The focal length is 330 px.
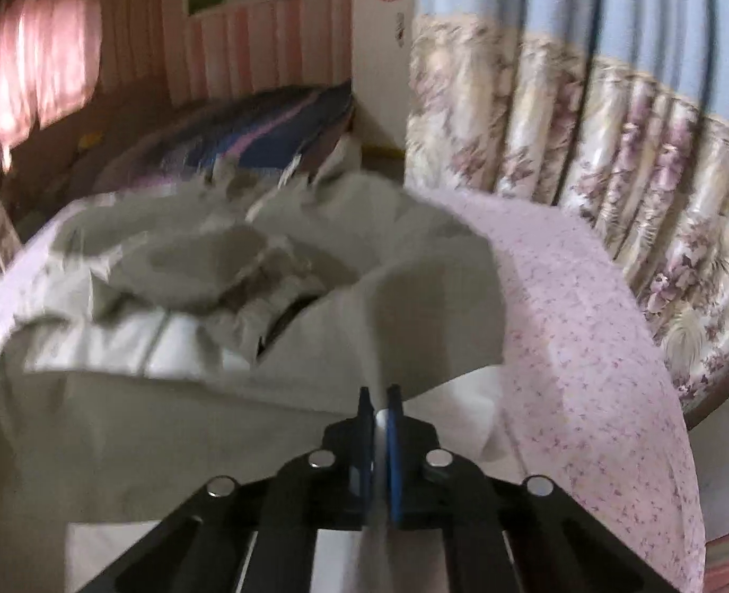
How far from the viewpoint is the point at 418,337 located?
16.1 cm

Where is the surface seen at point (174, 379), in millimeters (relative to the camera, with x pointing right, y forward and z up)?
(-126, 184, -53)

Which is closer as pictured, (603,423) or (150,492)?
(150,492)

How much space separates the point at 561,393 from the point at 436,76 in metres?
0.414

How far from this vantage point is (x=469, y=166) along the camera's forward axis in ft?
1.283

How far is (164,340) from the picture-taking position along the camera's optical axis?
0.210m

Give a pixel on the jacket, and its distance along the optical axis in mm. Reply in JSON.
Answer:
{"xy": [218, 386], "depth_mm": 182}

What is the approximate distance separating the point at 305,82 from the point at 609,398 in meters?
3.306

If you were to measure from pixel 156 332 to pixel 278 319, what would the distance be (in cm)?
11.0

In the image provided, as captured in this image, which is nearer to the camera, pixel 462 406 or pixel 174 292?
pixel 462 406

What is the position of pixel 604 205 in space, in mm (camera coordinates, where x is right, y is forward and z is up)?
(358, 379, 142)

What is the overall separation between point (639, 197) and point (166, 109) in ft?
12.746

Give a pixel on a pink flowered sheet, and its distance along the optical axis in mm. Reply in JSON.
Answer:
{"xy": [589, 306], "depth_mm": 253}

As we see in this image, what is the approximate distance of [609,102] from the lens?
27.7 cm

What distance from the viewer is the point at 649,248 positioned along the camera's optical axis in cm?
37.0

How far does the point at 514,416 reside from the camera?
181 mm

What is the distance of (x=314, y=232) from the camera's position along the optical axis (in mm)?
287

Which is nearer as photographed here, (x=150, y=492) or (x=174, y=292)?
(x=150, y=492)

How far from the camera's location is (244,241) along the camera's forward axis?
228 millimetres
